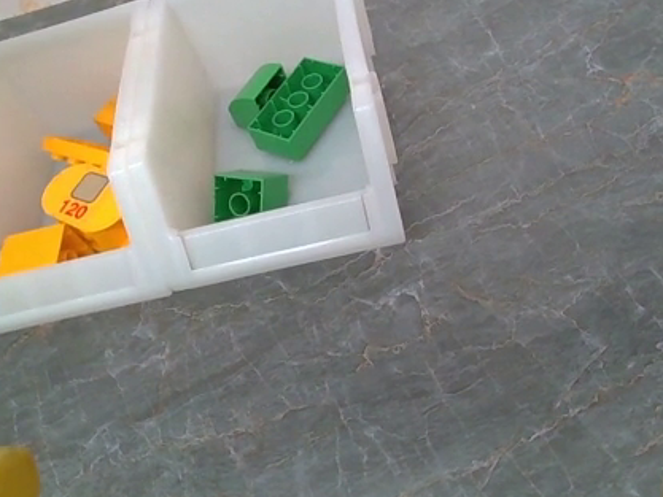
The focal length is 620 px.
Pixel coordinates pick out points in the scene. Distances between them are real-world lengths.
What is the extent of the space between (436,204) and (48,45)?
0.844 feet

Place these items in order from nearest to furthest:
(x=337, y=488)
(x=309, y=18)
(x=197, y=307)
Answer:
(x=337, y=488), (x=197, y=307), (x=309, y=18)

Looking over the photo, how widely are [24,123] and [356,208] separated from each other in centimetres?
25.1

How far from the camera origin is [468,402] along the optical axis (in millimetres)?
271

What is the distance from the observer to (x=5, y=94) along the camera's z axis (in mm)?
397

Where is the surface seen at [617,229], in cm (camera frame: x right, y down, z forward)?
(13.9, -0.9, 29.6)

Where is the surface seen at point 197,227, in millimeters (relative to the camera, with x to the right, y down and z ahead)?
(-65, -10, 305)

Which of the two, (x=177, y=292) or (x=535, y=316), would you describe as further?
(x=177, y=292)

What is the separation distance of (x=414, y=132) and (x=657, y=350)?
17.8 cm

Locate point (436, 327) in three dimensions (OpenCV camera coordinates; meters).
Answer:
(0.050, 0.038, 0.294)

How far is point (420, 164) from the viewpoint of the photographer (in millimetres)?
351

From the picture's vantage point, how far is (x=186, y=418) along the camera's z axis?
0.304 metres

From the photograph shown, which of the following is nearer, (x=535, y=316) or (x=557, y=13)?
(x=535, y=316)

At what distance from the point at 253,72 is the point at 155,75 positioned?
9.0 centimetres

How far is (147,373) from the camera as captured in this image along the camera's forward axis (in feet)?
1.066

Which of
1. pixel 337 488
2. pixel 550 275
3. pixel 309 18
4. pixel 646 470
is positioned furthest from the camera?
pixel 309 18

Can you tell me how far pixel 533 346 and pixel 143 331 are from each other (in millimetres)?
203

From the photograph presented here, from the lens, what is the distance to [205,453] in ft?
0.958

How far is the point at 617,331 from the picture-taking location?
0.885 ft

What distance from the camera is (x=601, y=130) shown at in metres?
0.330

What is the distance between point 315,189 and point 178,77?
0.101m

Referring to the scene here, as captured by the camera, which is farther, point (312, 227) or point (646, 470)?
point (312, 227)

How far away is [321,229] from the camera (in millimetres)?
296
